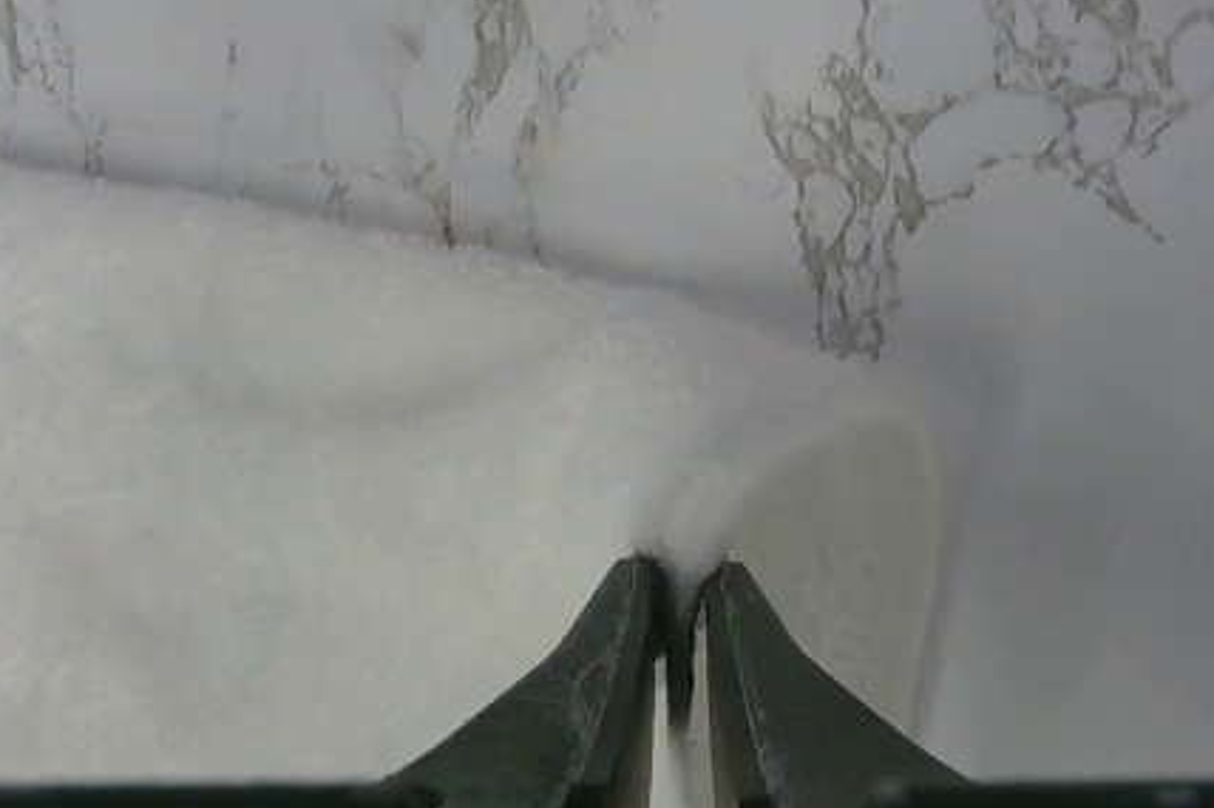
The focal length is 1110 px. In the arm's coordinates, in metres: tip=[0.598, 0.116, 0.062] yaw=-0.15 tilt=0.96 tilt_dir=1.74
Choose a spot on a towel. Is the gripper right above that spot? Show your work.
Towel: at (191, 489)
Going straight down, the gripper lands at: (691, 584)
Error right in the picture ≈ -0.138 m
Error up in the picture ≈ 0.011 m
Picture right, in the arm's axes = (cos(yaw), sin(yaw)) = (cos(-0.15), sin(-0.15)) = (0.989, -0.149)
Picture up, in the arm's axes = (-sin(yaw), cos(yaw)) = (0.149, 0.989)
Move = error right × picture right + error up × picture up = -0.138 × (0.989, -0.149) + 0.011 × (0.149, 0.989) = (-0.135, 0.031) m
New position = tip + move = (0.598, 0.116) + (-0.135, 0.031) = (0.463, 0.147) m
Length of the move = √((-0.135)² + 0.031²) = 0.139 m
Lined up (within 0.02 m)? 0.139 ≥ 0.02, so no
